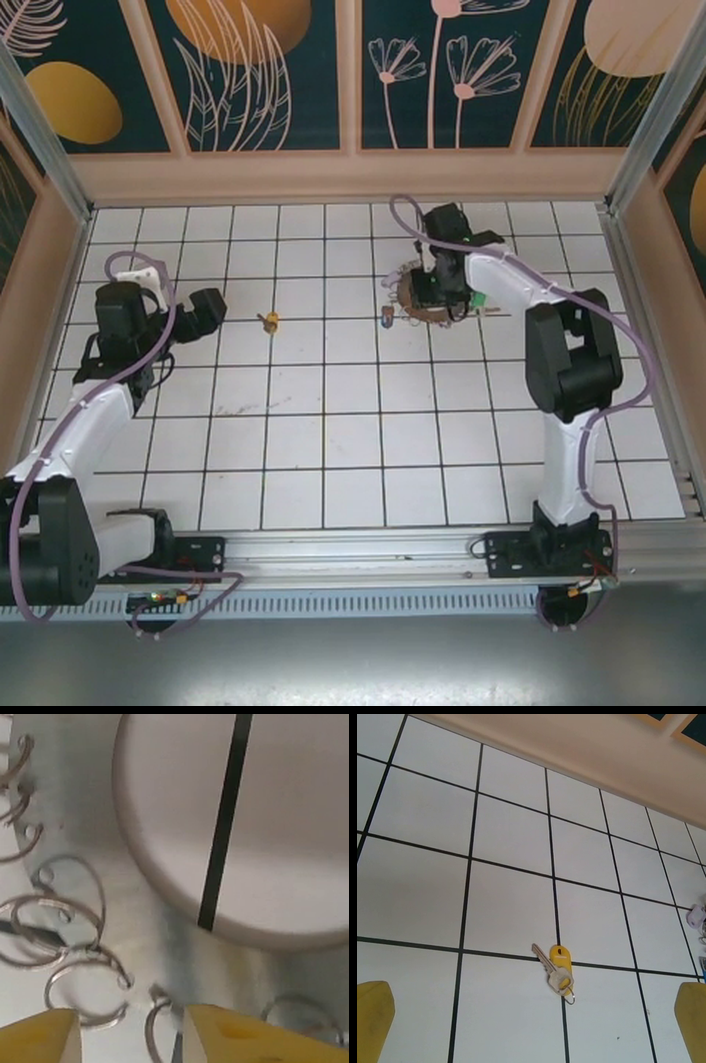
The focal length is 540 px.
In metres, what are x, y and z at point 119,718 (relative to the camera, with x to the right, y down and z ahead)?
(-0.014, -0.043, 0.133)

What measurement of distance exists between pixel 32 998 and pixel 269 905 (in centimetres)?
6.9

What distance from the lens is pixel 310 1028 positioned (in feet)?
0.48

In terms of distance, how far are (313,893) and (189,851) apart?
0.03 m

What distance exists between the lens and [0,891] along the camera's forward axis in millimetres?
143

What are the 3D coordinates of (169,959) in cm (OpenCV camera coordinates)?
(-0.2, 1.9, 14.4)

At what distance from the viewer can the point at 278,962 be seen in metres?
0.14

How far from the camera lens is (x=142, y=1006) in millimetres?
147

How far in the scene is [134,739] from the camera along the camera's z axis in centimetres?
13.3

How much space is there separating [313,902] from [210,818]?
33 millimetres

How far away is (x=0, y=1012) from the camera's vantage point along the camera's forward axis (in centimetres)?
15.0

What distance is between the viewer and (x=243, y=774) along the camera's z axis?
13.4 cm

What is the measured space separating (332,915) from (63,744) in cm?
8.0

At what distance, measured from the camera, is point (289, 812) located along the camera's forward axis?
135mm

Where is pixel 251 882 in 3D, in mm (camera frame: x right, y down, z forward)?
(19, -2, 139)

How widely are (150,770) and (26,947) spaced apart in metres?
0.06

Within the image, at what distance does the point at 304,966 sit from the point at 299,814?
0.04 m

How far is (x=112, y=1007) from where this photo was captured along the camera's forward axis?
5.83 inches
